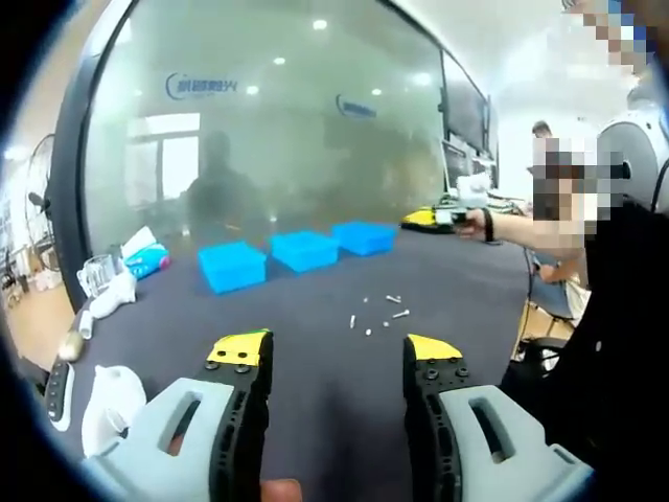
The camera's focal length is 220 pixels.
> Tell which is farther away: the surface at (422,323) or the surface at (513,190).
The surface at (513,190)
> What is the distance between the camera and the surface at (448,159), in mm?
845 millimeters
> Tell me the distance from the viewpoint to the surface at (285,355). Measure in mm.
226 millimeters
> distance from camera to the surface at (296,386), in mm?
180 millimeters
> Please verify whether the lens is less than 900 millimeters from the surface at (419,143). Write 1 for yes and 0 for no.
0
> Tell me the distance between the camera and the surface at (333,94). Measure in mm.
745 millimeters
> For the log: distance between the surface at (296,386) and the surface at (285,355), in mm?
51 millimeters
